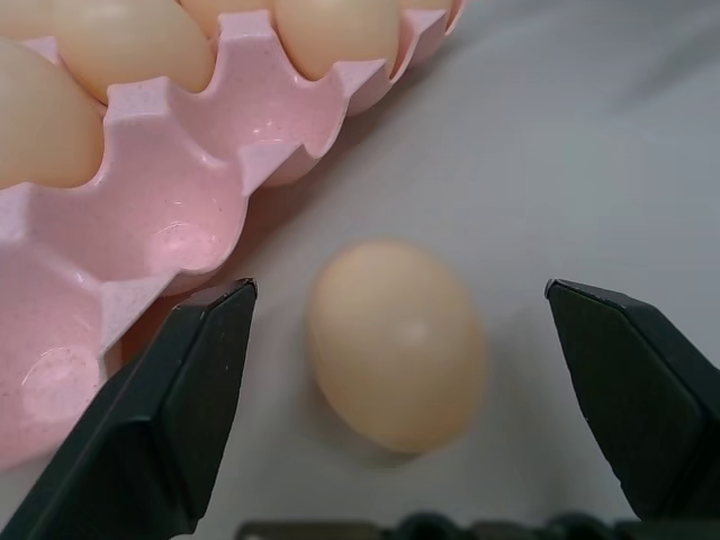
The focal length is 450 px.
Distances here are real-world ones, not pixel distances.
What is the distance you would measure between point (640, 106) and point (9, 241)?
0.211m

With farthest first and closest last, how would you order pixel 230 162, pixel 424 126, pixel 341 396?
1. pixel 424 126
2. pixel 230 162
3. pixel 341 396

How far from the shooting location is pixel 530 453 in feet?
0.305

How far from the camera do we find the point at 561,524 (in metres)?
0.065

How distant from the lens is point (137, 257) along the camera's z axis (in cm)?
11.2

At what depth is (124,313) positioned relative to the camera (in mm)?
87

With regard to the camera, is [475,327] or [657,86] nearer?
[475,327]

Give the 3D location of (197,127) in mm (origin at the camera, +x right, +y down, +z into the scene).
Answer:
(-46, -41, 123)

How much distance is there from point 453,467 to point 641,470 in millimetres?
38

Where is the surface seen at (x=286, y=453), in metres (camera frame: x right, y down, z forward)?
(-0.017, 0.041, 0.101)

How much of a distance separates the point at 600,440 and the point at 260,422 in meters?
0.072

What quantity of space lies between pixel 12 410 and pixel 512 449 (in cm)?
10.6

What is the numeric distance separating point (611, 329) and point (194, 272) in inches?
3.33

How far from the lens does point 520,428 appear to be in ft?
0.313

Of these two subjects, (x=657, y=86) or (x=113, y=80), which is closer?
(x=113, y=80)

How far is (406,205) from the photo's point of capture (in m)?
0.144

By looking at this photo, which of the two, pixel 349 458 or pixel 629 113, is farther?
pixel 629 113

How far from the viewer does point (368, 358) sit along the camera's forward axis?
86 mm

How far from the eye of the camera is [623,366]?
2.92 inches

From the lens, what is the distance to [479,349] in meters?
0.093

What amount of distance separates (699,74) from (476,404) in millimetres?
188

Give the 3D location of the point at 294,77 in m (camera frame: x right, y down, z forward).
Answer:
(-0.021, -0.062, 0.140)

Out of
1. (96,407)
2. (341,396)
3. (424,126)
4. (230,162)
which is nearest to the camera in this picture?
(96,407)
